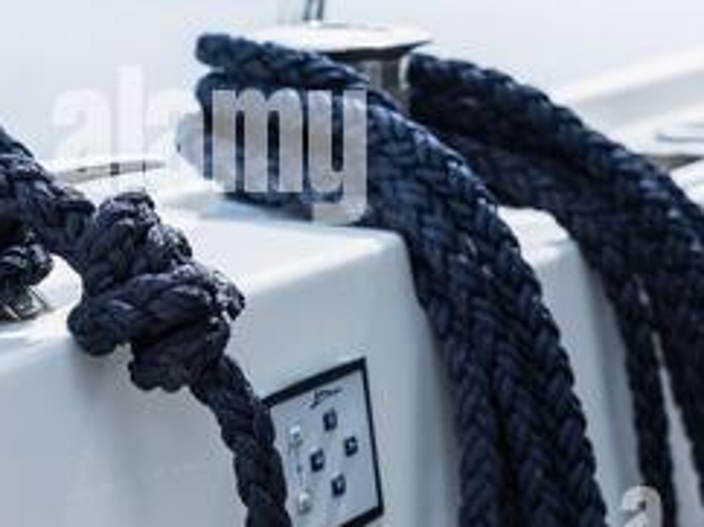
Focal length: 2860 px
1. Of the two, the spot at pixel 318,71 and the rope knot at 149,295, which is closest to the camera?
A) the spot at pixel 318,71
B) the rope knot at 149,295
B
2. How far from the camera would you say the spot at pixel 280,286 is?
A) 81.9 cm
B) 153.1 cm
B
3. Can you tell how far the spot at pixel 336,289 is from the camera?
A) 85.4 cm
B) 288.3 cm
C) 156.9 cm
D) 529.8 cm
C
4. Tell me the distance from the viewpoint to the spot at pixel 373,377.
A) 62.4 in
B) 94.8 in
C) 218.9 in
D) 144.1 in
A
